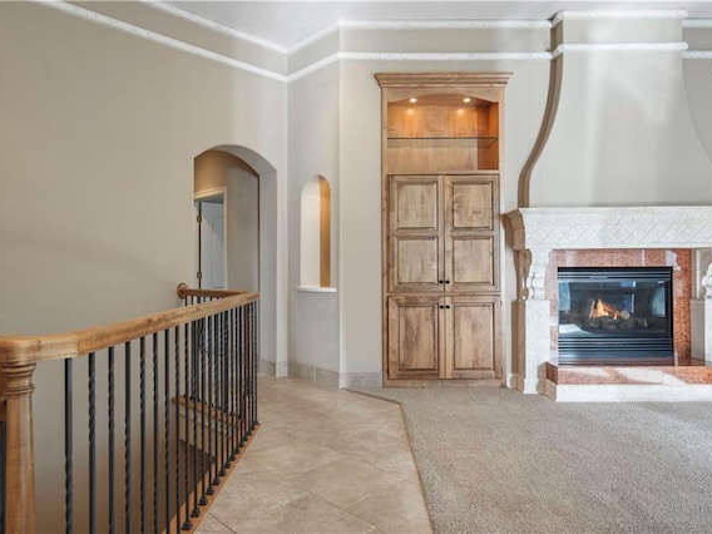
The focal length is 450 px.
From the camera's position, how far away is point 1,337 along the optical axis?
1.12 meters

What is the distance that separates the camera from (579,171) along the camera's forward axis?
4.15 meters

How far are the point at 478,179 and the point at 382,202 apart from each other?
0.94m

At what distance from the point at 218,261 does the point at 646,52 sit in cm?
546

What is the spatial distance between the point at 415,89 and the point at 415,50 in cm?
37

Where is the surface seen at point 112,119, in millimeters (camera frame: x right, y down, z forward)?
(-1987, -1201, 3678)

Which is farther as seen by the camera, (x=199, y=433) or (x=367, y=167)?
(x=367, y=167)

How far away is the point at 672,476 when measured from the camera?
7.99 ft

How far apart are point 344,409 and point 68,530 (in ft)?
8.48

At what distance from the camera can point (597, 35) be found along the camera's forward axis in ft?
13.6

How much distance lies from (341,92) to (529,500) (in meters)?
3.69

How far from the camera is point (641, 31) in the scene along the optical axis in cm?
412

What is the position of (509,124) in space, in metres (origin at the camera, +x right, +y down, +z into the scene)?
(1.49, -1.38, 4.37)

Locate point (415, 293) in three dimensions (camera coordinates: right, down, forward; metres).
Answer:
(0.57, 0.26, 4.31)

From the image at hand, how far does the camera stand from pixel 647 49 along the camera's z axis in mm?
4113

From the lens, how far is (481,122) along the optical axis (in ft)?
15.5

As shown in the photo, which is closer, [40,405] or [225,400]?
[225,400]

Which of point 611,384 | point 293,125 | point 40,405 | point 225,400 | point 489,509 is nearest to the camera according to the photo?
point 489,509

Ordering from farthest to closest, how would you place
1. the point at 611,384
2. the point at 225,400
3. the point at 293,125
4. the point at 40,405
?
the point at 293,125
the point at 611,384
the point at 40,405
the point at 225,400

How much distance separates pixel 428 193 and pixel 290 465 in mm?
2727

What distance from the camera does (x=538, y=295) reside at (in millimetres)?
4128

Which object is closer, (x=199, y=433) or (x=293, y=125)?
(x=199, y=433)

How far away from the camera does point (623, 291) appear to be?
169 inches
